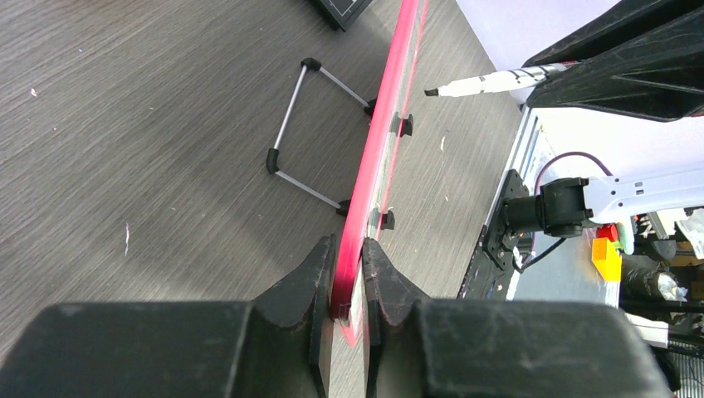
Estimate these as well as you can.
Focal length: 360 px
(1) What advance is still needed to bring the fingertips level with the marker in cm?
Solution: About 8 cm
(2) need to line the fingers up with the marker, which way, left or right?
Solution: Right
